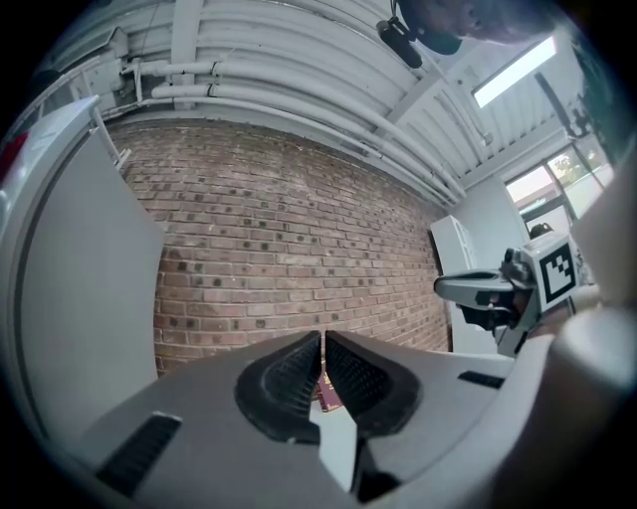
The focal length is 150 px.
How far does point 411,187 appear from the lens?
1754 millimetres

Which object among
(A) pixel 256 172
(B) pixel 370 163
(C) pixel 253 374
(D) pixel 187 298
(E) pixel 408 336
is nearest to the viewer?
(C) pixel 253 374

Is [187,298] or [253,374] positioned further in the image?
[187,298]

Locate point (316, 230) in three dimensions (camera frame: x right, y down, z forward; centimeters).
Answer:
(-2.6, -13.9, 85.0)

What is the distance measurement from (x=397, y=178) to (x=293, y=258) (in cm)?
171.6

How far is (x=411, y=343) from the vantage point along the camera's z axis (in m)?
0.900

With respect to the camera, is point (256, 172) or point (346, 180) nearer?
point (256, 172)

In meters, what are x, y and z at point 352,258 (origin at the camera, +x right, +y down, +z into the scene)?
(0.197, 0.028, 0.900)

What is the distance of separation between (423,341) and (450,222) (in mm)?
1185

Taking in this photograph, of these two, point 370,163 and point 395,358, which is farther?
point 370,163

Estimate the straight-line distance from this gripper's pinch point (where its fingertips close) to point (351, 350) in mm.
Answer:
35

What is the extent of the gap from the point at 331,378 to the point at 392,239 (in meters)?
1.216

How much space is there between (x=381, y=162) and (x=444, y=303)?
1.664 meters

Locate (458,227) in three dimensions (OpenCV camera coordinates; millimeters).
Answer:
(1496, -297, 1278)

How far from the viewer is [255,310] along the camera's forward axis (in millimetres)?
589

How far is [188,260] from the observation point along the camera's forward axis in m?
0.523

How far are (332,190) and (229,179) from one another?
67.5 cm

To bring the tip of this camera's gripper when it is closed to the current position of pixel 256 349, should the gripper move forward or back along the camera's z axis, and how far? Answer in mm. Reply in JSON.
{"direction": "back", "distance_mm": 38}

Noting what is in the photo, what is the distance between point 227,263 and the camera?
597 mm

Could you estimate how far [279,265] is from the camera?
697 mm

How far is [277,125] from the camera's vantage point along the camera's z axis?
100.2cm

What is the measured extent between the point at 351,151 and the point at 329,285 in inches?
54.43

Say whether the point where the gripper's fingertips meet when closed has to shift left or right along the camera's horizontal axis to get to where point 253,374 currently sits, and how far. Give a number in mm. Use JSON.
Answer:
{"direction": "left", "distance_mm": 37}

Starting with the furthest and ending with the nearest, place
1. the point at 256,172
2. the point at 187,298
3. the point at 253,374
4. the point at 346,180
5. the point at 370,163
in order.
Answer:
the point at 370,163
the point at 346,180
the point at 256,172
the point at 187,298
the point at 253,374

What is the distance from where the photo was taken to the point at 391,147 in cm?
118.4

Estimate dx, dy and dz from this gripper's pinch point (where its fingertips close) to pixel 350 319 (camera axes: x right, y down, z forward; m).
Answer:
(0.156, 0.302, 0.657)

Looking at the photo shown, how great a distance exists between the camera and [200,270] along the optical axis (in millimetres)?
537
